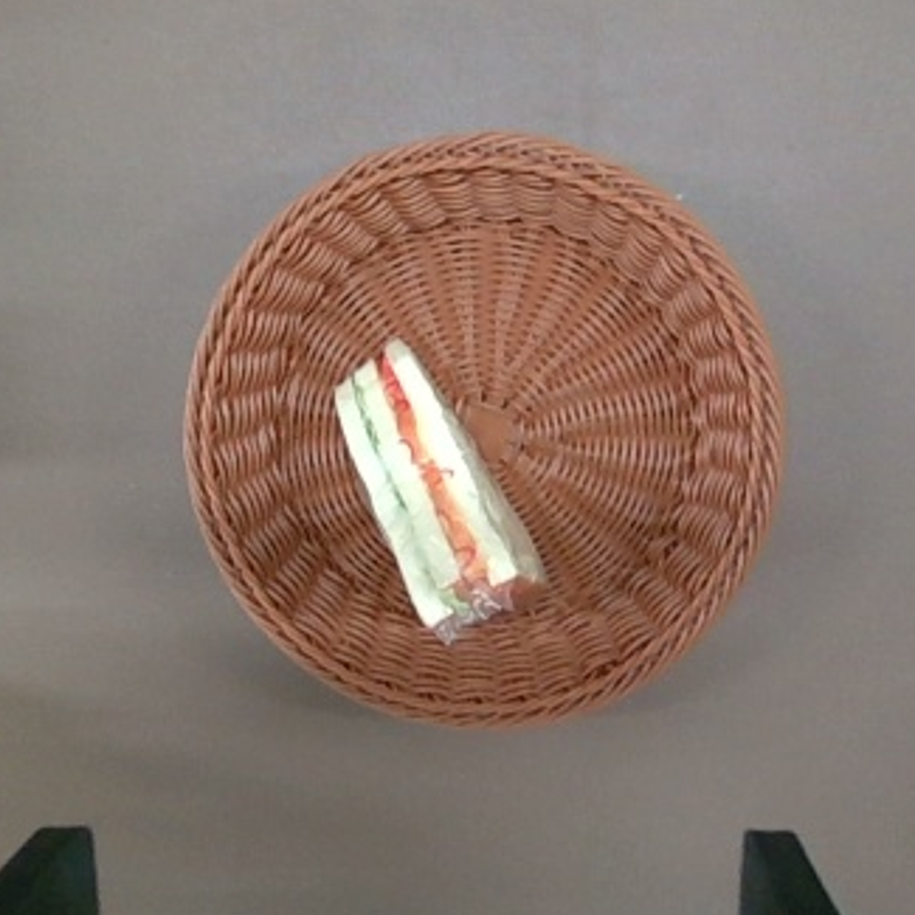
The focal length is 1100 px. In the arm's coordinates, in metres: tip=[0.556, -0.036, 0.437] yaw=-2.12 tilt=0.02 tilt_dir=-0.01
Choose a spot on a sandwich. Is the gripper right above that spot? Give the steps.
Sandwich: at (437, 496)
Going straight down, the gripper lands at: (484, 498)
Offset right in the picture ≈ -0.021 m
Offset up in the picture ≈ 0.000 m
Picture right, in the arm's axes = (cos(yaw), sin(yaw)) = (cos(-2.12), sin(-2.12)) = (-0.522, -0.853)
Picture up, in the arm's axes = (-sin(yaw), cos(yaw)) = (0.853, -0.522)
Move = offset right × picture right + offset up × picture up = -0.021 × (-0.522, -0.853) + 0.000 × (0.853, -0.522) = (0.011, 0.018) m
Goal = tip + move = (0.556, -0.036) + (0.011, 0.018) = (0.567, -0.018) m
Distance to move = √(0.011² + 0.018²) = 0.021 m
Lined up (within 0.02 m)? 0.021 ≥ 0.02, so no
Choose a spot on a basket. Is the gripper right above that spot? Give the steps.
Basket: at (640, 344)
Going straight down, the gripper lands at: (484, 498)
Offset right in the picture ≈ 0.080 m
Offset up in the picture ≈ 0.067 m
Picture right, in the arm's axes = (cos(yaw), sin(yaw)) = (cos(-2.12), sin(-2.12)) = (-0.522, -0.853)
Picture up, in the arm's axes = (-sin(yaw), cos(yaw)) = (0.853, -0.522)
Move = offset right × picture right + offset up × picture up = 0.080 × (-0.522, -0.853) + 0.067 × (0.853, -0.522) = (0.015, -0.103) m
Goal = tip + move = (0.556, -0.036) + (0.015, -0.103) = (0.571, -0.139) m
Distance to move = √(0.015² + (-0.103)²) = 0.104 m
Lined up (within 0.02 m)? 0.104 ≥ 0.02, so no
